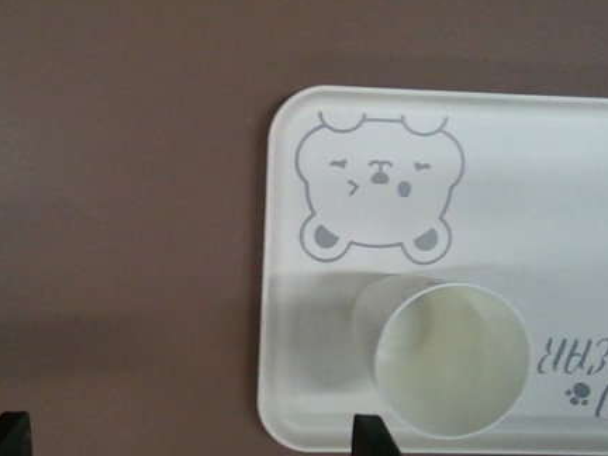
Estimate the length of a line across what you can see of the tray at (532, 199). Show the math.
True span: about 22.4 cm
Edges: (464, 453), (468, 94)
Span in pixels = sqrt((468 - 464)^2 + (453 - 94)^2) = 359 px
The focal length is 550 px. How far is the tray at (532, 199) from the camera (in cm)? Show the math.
Depth = focal length * true span / span in pixels = 550 * 22.4 / 359 = 34.3 cm
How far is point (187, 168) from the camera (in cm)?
32.9
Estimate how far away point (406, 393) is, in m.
0.327
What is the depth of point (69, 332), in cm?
33.6
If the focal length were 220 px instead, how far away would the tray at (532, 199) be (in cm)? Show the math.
Depth = focal length * true span / span in pixels = 220 * 22.4 / 359 = 13.7 cm
